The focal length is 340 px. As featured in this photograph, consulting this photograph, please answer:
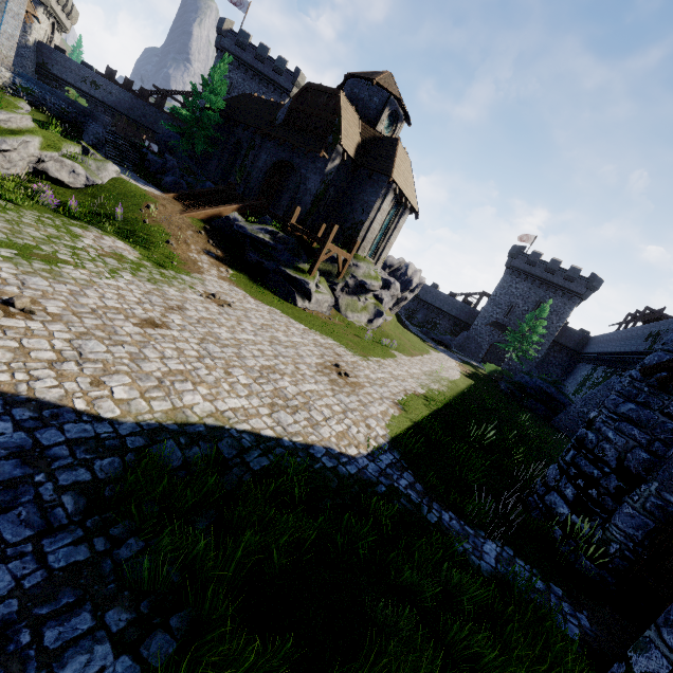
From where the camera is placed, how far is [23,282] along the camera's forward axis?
710 cm

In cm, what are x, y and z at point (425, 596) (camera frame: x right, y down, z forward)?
(137, 398, 519)

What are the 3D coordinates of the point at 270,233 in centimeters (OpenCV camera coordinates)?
(-376, -586, 1922)

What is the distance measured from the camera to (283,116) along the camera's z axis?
24.4 meters

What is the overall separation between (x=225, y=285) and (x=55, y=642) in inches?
548

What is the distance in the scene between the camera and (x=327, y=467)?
6.62 m

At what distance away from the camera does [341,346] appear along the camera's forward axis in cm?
1556

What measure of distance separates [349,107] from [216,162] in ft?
47.8

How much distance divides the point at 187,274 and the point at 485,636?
46.4 feet

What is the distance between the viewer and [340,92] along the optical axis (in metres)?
22.2

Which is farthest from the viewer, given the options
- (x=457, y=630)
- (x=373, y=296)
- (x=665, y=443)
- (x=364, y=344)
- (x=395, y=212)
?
(x=395, y=212)

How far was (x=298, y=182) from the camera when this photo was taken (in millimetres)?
23275

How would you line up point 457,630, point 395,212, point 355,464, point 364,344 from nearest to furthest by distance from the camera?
point 457,630
point 355,464
point 364,344
point 395,212

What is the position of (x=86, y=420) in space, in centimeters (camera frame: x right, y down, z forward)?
(-351, 118, 474)

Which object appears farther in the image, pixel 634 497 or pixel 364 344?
pixel 364 344

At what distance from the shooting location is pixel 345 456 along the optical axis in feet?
24.2

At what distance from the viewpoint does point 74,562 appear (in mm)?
3408

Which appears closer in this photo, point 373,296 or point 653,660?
point 653,660

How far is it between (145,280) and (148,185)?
12.8 meters

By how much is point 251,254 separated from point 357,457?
1406 centimetres

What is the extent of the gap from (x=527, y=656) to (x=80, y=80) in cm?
6234

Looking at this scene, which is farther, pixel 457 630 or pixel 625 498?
pixel 625 498

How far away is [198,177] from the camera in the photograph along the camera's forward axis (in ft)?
74.4
